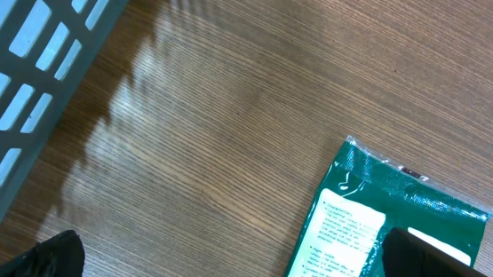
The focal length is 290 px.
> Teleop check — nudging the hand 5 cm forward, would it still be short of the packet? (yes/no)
yes
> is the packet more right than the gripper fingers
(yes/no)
yes
